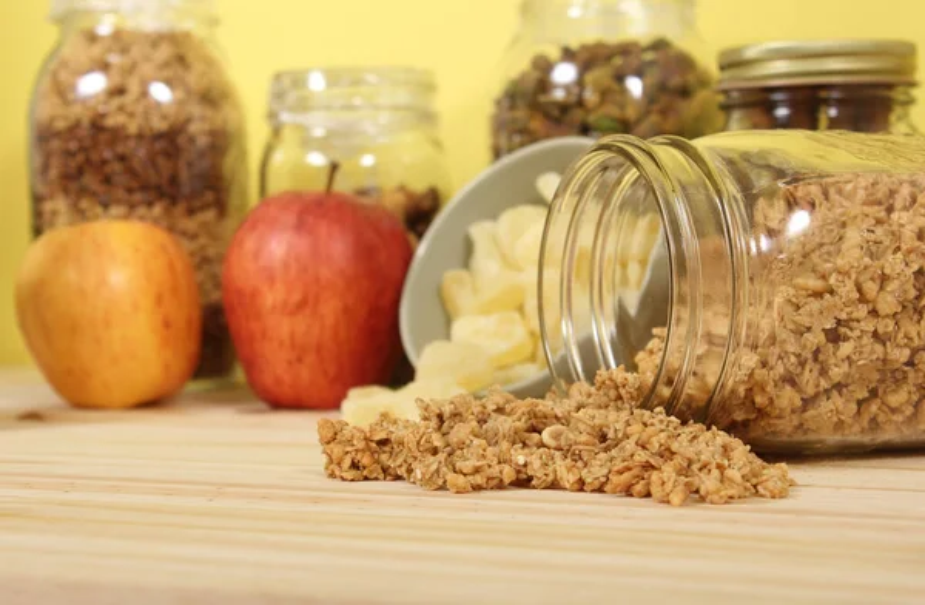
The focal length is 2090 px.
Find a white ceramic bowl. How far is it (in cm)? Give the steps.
Pixel: (455, 243)
Edge pixels: (409, 357), (544, 141)
Size in the image = sqrt((544 - 409)^2 + (357 - 141)^2) = 255 px
Physical size ≈ 10.5 cm
Depth = focal length * physical size / size in the image = 2090 * 10.5 / 255 = 86.1 cm
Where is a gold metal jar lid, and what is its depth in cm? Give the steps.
Pixel: (817, 64)
Edge pixels: (720, 67), (914, 60)
Size in the image = sqrt((914 - 720)^2 + (67 - 60)^2) = 194 px
Physical size ≈ 7.3 cm
Depth = focal length * physical size / size in the image = 2090 * 7.3 / 194 = 78.6 cm
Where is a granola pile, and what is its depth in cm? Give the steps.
Pixel: (554, 448)
Edge pixels: (318, 434), (785, 466)
Size in the image = sqrt((785 - 318)^2 + (466 - 434)^2) = 468 px
Physical size ≈ 15.0 cm
Depth = focal length * physical size / size in the image = 2090 * 15.0 / 468 = 67.0 cm
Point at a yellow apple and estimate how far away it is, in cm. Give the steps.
Pixel: (110, 312)
Edge pixels: (50, 232), (171, 394)
Size in the image = sqrt((171 - 50)^2 + (394 - 232)^2) = 202 px
Physical size ≈ 8.4 cm
Depth = focal length * physical size / size in the image = 2090 * 8.4 / 202 = 86.9 cm
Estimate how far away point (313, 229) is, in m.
0.85
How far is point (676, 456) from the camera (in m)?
0.65
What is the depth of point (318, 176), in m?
0.90
